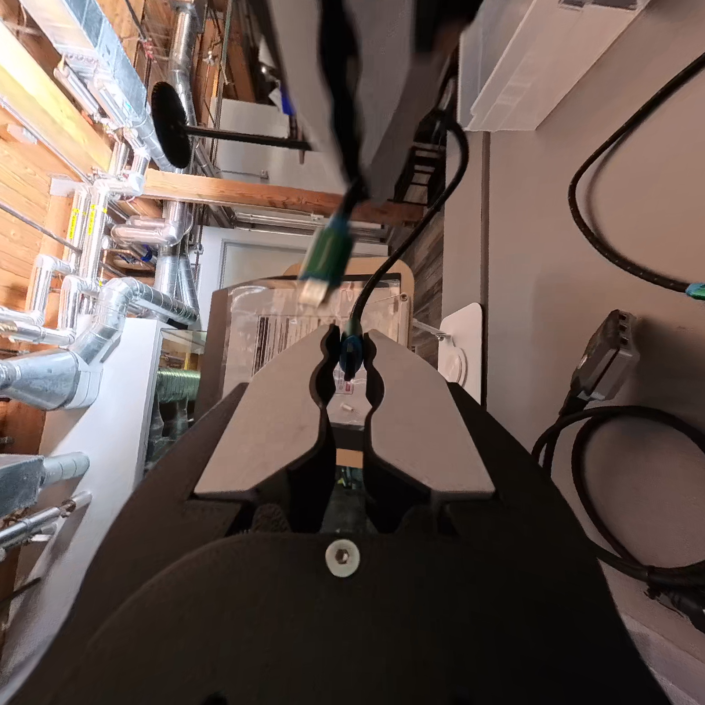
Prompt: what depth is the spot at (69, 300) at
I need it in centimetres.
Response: approximately 221.0 centimetres

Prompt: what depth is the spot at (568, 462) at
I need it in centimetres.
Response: approximately 30.3 centimetres

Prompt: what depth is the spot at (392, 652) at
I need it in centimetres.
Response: approximately 4.0 centimetres

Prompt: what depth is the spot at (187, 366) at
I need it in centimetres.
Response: approximately 453.9 centimetres

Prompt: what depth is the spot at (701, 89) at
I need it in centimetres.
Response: approximately 21.8 centimetres

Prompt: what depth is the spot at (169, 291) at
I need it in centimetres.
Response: approximately 320.9 centimetres

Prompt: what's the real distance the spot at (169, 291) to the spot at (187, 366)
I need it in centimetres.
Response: approximately 168.0 centimetres

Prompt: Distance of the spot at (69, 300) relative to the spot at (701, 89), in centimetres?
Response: approximately 310.3 centimetres

